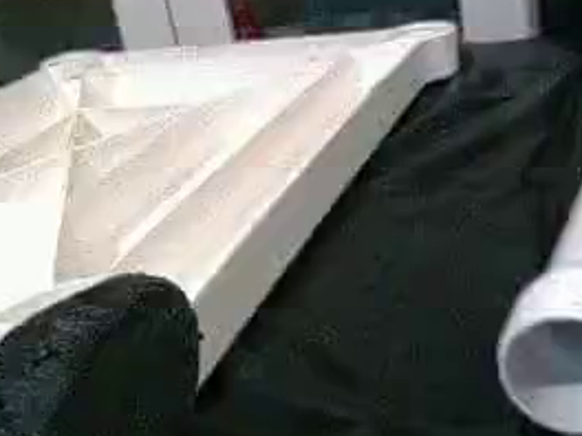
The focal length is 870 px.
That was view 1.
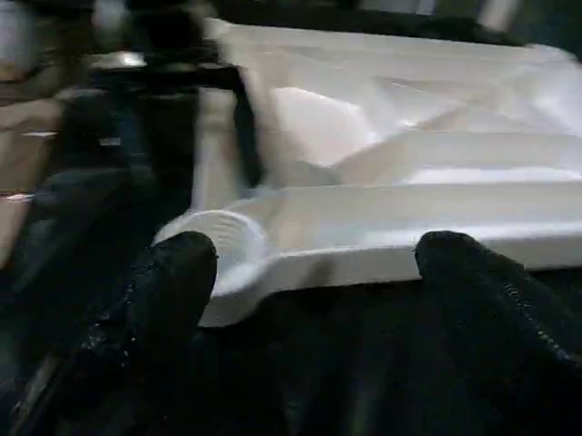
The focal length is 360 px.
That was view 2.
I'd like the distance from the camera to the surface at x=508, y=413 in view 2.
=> Maybe 7 cm.
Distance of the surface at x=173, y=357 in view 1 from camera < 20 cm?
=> Yep.
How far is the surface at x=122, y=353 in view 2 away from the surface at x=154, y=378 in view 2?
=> About 1 cm, straight-line.
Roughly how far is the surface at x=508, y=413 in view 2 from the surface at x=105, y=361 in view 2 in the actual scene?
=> About 7 cm, straight-line.
